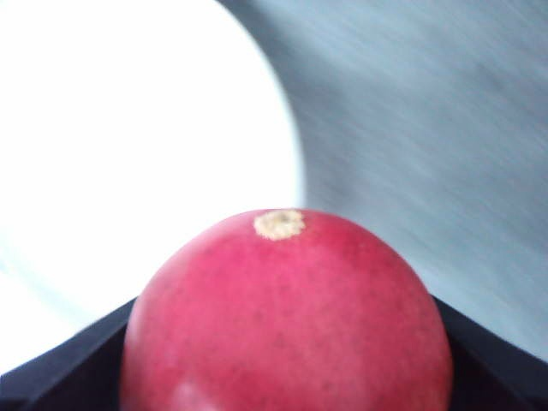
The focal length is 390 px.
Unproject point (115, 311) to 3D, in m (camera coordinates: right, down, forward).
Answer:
(-0.039, 0.025, 0.091)

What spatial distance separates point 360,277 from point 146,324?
1.65 inches

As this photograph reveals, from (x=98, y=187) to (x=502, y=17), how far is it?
0.720 ft

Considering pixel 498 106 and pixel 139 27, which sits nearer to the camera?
pixel 498 106

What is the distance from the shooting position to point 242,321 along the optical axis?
0.218 ft

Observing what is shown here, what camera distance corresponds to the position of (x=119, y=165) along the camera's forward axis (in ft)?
0.726

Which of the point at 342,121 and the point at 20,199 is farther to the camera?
the point at 20,199

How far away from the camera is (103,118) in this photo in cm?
21.9

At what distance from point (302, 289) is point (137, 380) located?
0.112ft

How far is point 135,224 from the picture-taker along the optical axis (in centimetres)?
22.5

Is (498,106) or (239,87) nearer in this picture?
(498,106)

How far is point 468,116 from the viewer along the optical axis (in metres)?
0.170

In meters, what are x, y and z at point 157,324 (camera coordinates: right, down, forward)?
(-0.023, 0.022, 0.073)

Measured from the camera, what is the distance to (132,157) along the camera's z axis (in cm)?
21.8

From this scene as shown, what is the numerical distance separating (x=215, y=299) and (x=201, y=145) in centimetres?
14.6

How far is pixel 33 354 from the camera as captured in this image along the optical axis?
272 millimetres

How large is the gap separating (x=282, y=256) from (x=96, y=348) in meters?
0.040

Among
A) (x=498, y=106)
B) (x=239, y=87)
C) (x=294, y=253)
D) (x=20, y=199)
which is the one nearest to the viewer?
(x=294, y=253)

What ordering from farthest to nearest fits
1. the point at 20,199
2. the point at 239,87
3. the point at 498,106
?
1. the point at 20,199
2. the point at 239,87
3. the point at 498,106

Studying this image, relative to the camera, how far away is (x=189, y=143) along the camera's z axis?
206 mm

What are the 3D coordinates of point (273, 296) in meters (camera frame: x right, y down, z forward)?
(-0.001, 0.016, 0.069)

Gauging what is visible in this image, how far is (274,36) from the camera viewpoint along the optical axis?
186 millimetres

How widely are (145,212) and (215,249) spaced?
0.513ft
